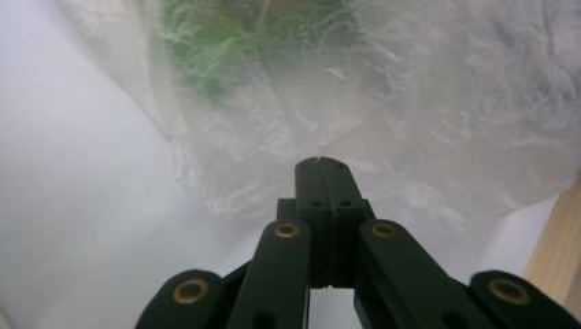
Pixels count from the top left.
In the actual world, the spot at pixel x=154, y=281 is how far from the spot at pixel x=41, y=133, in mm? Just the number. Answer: 94
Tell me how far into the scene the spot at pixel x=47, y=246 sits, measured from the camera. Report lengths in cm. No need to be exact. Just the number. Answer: 13
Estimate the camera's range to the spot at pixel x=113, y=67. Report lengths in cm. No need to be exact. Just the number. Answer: 17
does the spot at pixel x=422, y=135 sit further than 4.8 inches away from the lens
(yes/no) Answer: yes
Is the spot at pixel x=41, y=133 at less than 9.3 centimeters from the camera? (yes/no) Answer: no
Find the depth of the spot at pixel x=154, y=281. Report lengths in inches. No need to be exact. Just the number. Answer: 5
